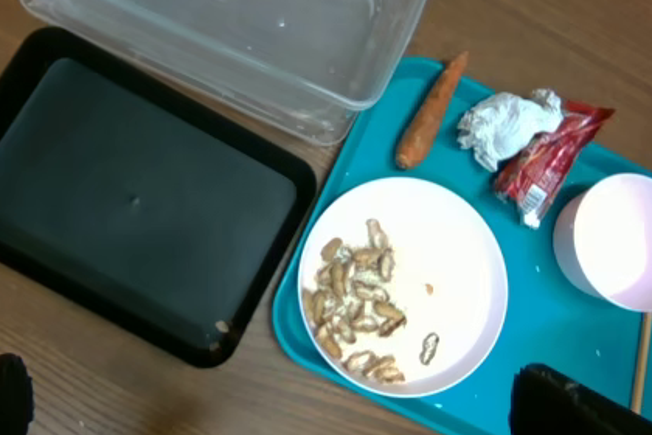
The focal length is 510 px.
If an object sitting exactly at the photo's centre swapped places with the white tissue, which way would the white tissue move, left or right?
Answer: left
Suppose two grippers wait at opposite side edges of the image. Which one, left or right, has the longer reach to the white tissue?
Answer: left
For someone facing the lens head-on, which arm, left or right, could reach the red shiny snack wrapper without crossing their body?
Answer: left
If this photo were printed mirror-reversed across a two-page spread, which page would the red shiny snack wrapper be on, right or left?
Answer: left
